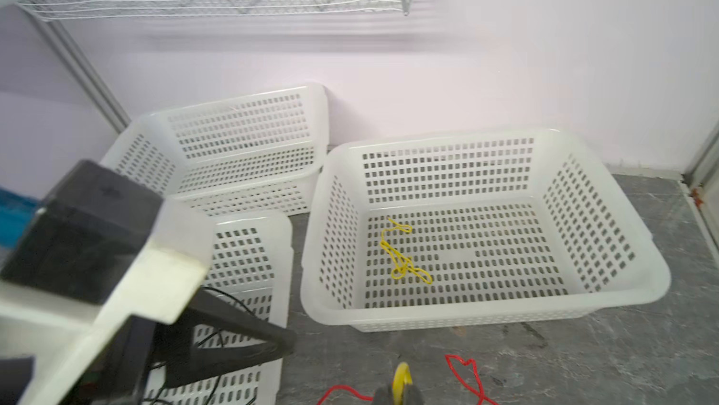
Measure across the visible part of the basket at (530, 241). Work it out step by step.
Real size ≈ 35.1 cm
Edges: (305, 240), (639, 216)
Size in pixels = sqrt((639 - 305)^2 + (240 - 216)^2) = 335 px
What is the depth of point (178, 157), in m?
0.629
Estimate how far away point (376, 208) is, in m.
0.510
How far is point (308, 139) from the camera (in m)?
0.651
